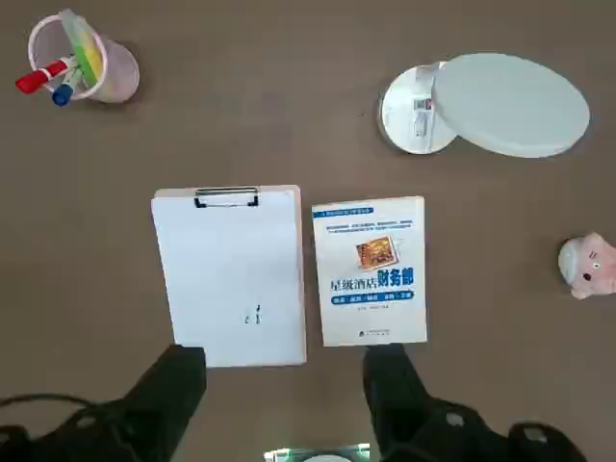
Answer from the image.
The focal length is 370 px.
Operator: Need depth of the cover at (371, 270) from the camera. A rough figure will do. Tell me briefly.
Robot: Looks like 59 cm.
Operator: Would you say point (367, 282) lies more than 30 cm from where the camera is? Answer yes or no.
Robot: Yes
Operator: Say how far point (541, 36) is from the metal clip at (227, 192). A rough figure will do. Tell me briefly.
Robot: Estimated: 50 cm.
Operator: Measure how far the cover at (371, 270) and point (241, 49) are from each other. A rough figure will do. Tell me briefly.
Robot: Roughly 38 cm.
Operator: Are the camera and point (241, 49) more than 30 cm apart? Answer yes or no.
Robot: Yes
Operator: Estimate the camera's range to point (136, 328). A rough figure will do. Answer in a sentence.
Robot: That's 63 cm.
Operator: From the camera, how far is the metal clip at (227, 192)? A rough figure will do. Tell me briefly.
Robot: Around 56 cm.
